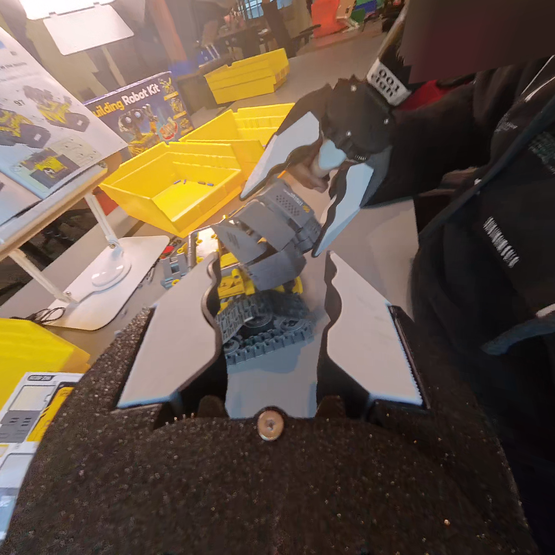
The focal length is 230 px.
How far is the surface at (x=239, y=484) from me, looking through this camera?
43 mm
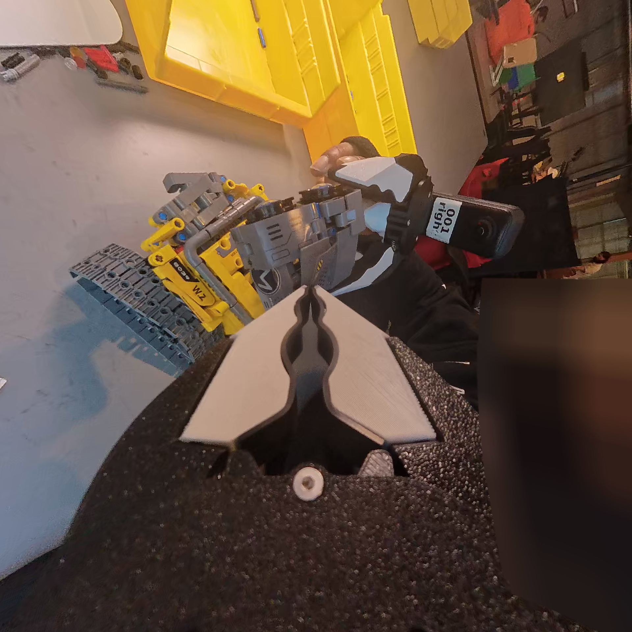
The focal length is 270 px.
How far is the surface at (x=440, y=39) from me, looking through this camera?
727 mm
